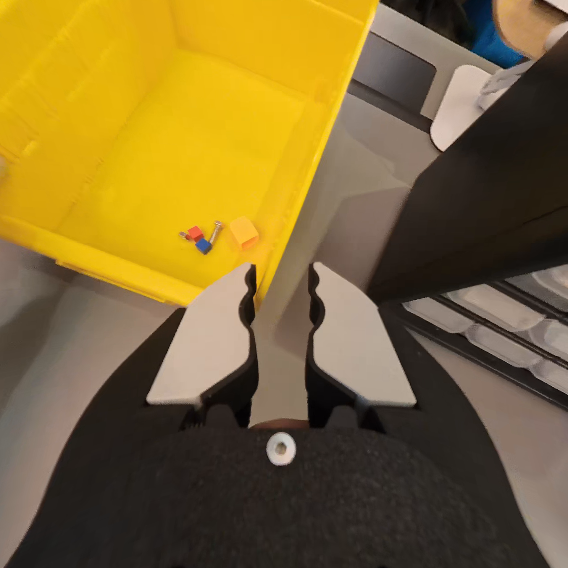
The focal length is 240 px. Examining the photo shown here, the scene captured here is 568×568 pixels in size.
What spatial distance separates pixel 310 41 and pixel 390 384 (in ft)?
1.03

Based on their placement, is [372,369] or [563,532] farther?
[563,532]

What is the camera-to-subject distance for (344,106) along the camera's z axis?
11.60 inches

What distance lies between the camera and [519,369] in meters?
0.23

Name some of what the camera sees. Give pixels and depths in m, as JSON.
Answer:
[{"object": "black cabinet", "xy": [476, 215], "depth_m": 0.131}, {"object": "white stand", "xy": [455, 104], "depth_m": 0.315}]

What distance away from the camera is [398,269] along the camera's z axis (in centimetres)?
18.5

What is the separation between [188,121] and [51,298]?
0.710 feet

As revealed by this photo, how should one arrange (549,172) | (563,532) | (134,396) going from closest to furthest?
(134,396) → (549,172) → (563,532)

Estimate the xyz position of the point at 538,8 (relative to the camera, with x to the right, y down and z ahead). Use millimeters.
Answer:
(181, -196, 170)

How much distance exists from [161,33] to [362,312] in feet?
1.14

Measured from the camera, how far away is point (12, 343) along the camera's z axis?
192 millimetres

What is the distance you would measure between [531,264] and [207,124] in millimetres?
295

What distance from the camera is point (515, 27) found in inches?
7.00

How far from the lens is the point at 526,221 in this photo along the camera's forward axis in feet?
0.32

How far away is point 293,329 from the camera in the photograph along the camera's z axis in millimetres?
226

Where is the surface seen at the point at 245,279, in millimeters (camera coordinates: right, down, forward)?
(-18, -2, 110)

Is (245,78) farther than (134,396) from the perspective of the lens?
Yes

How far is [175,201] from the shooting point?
0.23 meters
